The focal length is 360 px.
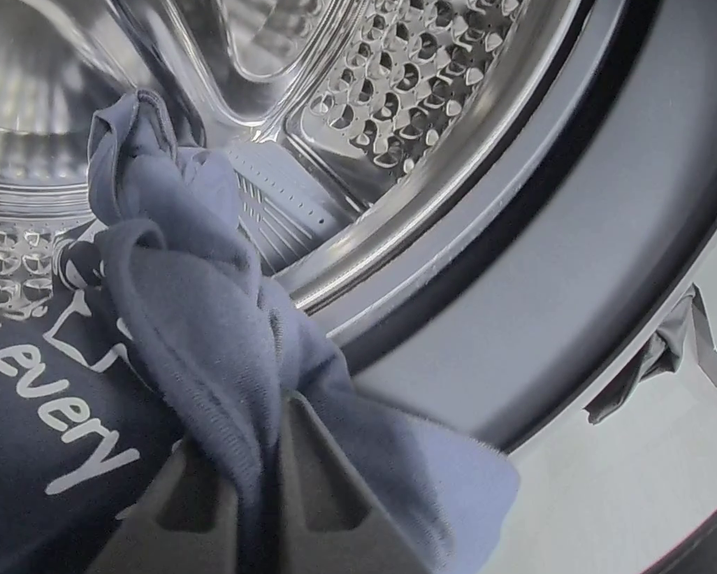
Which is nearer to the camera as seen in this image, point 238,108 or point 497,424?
point 497,424

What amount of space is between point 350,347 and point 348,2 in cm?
30.6

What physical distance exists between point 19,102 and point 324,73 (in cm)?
26.1

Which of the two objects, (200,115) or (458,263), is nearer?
(458,263)

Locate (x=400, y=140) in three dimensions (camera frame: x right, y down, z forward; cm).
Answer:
(3.6, -10.8, 26.4)

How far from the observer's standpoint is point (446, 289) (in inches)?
4.91

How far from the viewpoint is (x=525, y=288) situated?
114 mm

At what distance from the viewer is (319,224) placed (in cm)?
21.9

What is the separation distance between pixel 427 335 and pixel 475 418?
0.030 meters

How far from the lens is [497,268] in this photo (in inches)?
4.72

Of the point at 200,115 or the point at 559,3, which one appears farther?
the point at 200,115

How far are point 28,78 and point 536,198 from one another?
0.296 meters

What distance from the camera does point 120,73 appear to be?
0.611 ft

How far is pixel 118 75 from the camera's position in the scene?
0.187 m

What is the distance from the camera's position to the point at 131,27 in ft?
0.544

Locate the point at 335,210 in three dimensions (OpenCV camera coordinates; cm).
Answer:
(-1.4, -4.8, 23.1)

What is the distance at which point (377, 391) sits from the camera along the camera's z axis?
0.117m
